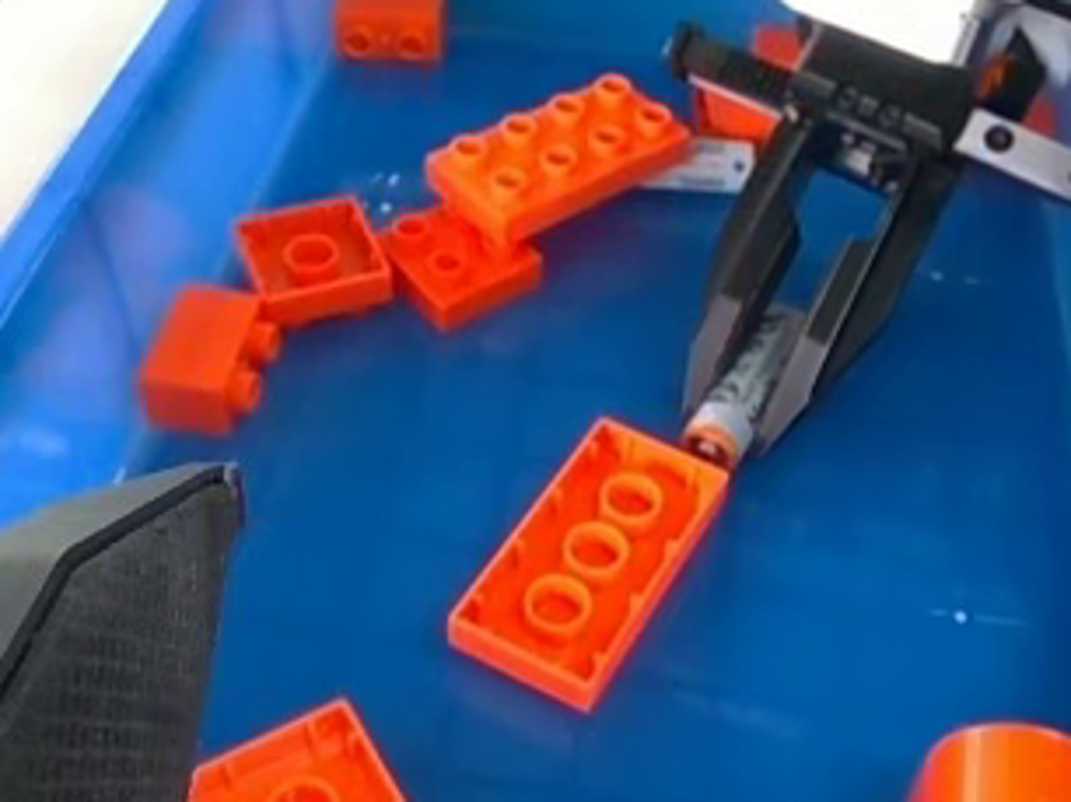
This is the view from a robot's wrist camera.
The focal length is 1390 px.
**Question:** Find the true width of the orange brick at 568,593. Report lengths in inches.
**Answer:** 1.2

